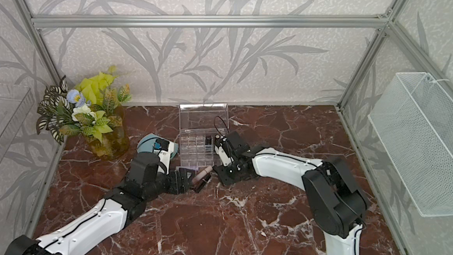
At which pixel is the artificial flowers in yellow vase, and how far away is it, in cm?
(91, 108), 90.3 cm
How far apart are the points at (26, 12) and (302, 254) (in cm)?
113.5
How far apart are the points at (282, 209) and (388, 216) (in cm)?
36.7
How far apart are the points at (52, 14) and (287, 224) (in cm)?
102.6
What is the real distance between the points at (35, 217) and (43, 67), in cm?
53.8
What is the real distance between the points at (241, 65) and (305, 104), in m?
0.353
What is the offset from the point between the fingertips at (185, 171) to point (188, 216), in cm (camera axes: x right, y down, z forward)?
0.8, 15.2, 6.2
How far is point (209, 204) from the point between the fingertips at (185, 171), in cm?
16.7
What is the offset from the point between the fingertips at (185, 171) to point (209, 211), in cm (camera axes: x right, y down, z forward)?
7.4, 13.9, 7.5
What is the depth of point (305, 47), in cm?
106.7
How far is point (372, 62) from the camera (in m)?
1.068
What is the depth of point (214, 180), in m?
1.001
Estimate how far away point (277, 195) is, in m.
0.964
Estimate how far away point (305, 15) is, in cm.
97.5
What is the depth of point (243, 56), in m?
1.100
